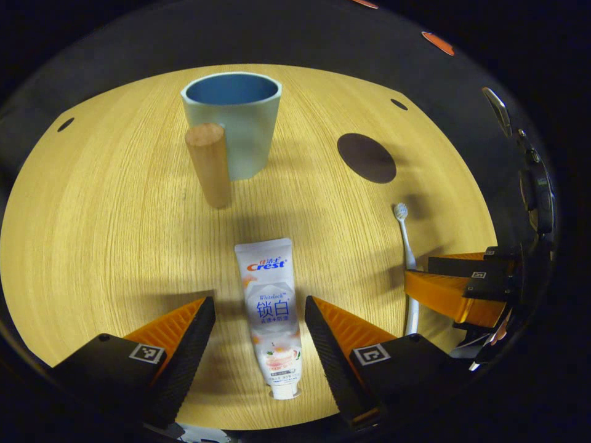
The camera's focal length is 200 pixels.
Could you estimate how far the dark coaster near (366, 157) is from the camera?
Answer:
About 10.5 inches.
How far away from the viewer does the counter near (101, 234) sit?
Answer:
That's 5.7 inches.
Say the depth of the spot at pixel (172, 242).
Answer:
Depth: 6.5 inches.
What's the camera's distance to the spot at pixel (359, 283)?
Answer:
7.6 inches from the camera.
From the camera, how far is the spot at pixel (181, 152)?
Answer:
8.1 inches.
The spot at pixel (96, 247) and the spot at pixel (122, 103): which one is nearer to the camera?
Answer:
Looks like the spot at pixel (96, 247).
Between the spot at pixel (282, 79) and the spot at pixel (329, 240), which is further from where the shot was taken?
Answer:
My answer is the spot at pixel (282, 79).
